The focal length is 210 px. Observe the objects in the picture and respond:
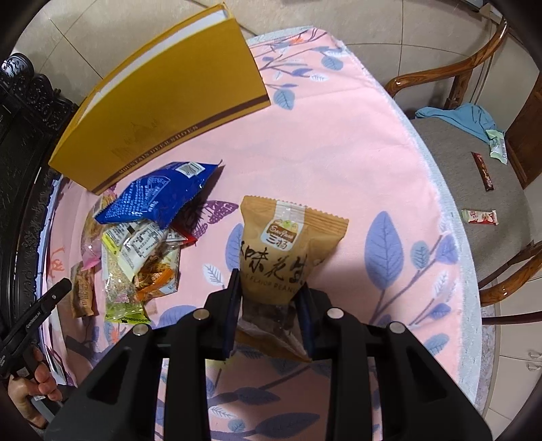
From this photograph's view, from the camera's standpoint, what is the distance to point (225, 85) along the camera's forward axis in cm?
17.9

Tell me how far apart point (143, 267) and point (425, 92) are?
35.11 inches

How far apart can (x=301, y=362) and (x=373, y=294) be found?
70mm

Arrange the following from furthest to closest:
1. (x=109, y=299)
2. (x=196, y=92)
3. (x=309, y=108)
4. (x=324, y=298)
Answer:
(x=309, y=108)
(x=196, y=92)
(x=109, y=299)
(x=324, y=298)

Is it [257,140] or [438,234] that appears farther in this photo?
[257,140]

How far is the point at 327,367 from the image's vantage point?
4.64 inches

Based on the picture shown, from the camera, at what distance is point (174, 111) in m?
0.19

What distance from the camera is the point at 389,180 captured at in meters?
0.15

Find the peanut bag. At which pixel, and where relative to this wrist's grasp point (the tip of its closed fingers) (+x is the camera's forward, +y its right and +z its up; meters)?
(288, 251), offset (-0.022, 0.009, 0.021)

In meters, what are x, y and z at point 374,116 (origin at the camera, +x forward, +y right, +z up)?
(0.174, 0.108, 0.108)

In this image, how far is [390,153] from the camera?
0.16 metres

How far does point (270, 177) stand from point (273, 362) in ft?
0.51

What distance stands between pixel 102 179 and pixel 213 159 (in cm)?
20.4

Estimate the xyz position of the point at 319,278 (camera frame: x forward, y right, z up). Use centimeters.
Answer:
(14.3, 3.7, -4.1)

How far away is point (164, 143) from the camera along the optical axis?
0.23 meters

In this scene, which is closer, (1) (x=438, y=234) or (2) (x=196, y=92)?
(1) (x=438, y=234)

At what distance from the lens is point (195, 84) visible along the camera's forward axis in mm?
167

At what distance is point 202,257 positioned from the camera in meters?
0.17
